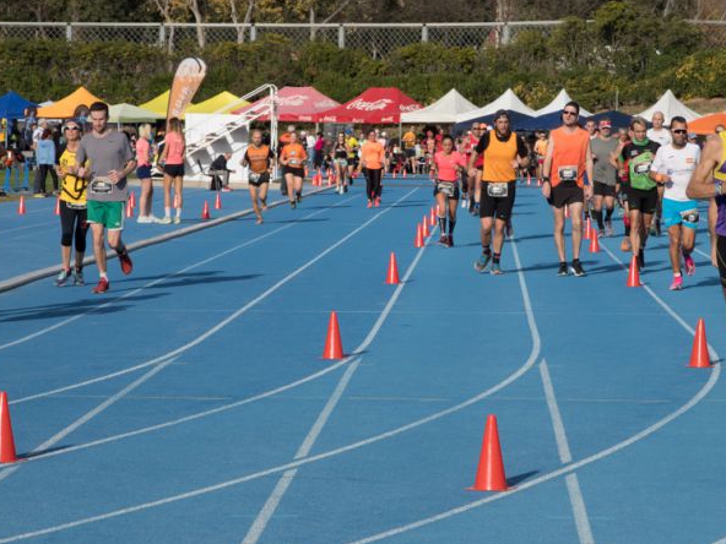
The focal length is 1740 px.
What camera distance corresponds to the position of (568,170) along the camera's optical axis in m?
21.6

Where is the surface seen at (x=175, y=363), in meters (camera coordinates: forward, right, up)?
(13.66, -1.44, -0.71)

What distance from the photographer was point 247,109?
5080cm

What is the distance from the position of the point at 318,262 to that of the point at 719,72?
40315 millimetres

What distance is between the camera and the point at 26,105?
55543 mm

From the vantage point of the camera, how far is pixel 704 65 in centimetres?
6208

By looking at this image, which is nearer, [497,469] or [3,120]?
[497,469]

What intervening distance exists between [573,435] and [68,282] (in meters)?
11.0

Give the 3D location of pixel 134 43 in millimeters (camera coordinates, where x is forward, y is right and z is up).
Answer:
(70188, -9065, 9112)

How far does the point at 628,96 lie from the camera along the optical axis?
63649 mm

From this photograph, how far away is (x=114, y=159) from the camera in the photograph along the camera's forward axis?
1920 cm

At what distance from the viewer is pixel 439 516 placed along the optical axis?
26.7 ft

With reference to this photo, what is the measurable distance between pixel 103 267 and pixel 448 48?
167ft

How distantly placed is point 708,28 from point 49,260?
47.6 m

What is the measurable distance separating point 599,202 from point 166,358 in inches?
579

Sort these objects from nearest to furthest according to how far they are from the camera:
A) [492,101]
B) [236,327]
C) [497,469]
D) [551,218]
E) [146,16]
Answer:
[497,469] → [236,327] → [551,218] → [492,101] → [146,16]

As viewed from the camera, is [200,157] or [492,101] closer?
[200,157]

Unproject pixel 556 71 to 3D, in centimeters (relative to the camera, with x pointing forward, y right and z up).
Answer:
(6660, 743, 773)

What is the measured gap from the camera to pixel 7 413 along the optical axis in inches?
382

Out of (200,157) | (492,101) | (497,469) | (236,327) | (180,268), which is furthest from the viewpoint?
(492,101)

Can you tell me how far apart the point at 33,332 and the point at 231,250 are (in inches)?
431

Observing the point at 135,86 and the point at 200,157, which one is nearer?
the point at 200,157

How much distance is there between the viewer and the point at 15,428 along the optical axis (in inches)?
422
